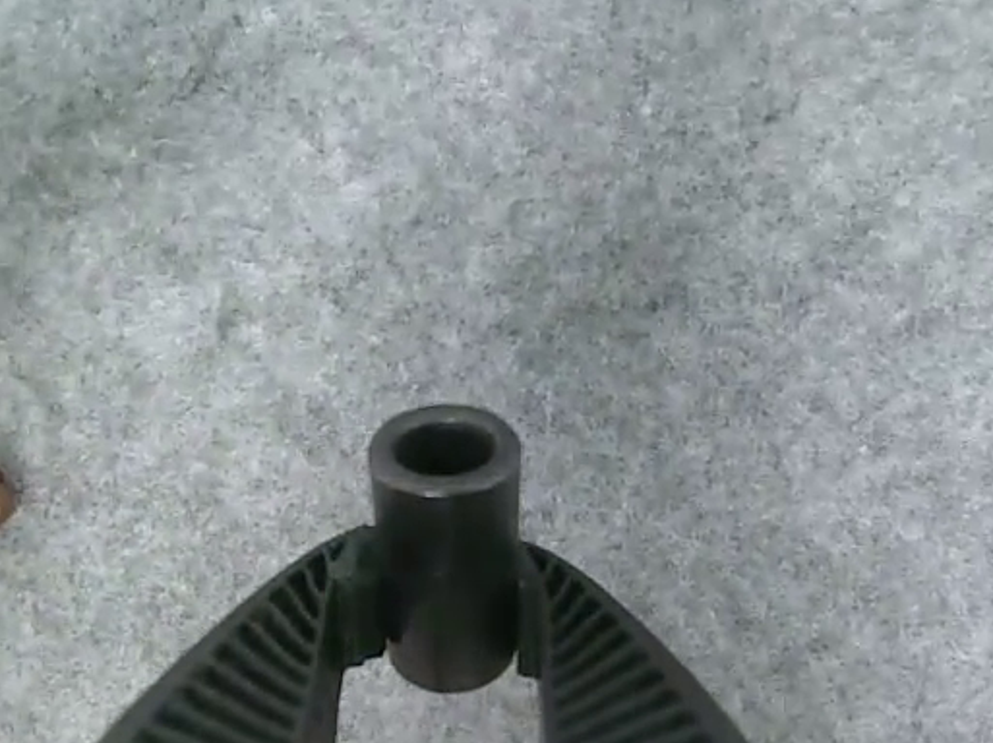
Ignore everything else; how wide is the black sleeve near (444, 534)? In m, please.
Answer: roughly 0.019 metres
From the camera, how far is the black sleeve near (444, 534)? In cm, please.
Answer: roughly 11.1 centimetres
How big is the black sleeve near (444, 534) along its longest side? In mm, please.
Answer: roughly 42 millimetres
